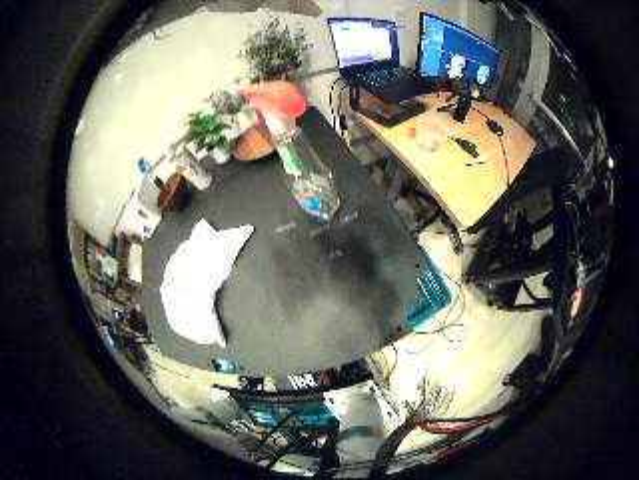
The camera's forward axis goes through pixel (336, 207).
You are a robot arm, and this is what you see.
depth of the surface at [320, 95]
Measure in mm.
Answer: approx. 650 mm
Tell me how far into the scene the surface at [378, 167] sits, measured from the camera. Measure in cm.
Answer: approx. 129.6 cm
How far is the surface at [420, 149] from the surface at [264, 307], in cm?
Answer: approx. 62.0 cm
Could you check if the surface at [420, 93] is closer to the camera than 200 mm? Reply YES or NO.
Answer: NO
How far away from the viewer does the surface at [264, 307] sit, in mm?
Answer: approx. 257 mm
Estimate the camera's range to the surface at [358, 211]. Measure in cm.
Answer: approx. 34.9 cm
